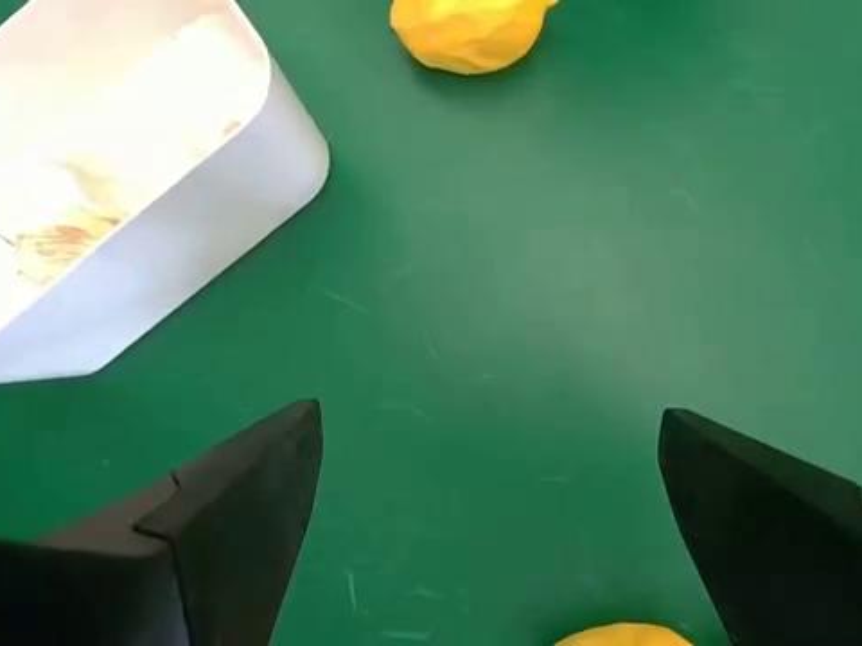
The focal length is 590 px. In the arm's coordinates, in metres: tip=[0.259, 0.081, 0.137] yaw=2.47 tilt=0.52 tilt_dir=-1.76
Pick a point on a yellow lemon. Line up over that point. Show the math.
Yellow lemon: pixel (466, 36)
Going straight down, the gripper lands at: (556, 401)
Error right in the image ≈ -0.031 m
Error up in the image ≈ 0.149 m
Image right, in the arm's axes = (cos(yaw), sin(yaw)) = (cos(2.47), sin(2.47)) = (-0.783, 0.622)
Image up, in the arm's axes = (-sin(yaw), cos(yaw)) = (-0.622, -0.783)
Move = error right × image right + error up × image up = -0.031 × (-0.783, 0.622) + 0.149 × (-0.622, -0.783) = (-0.068, -0.136) m
Target = tip + move = (0.259, 0.081) + (-0.068, -0.136) = (0.191, -0.055) m
Length of the move = √((-0.068)² + (-0.136)²) = 0.152 m
Already lined up (within 0.02 m)? 0.152 ≥ 0.02, so no
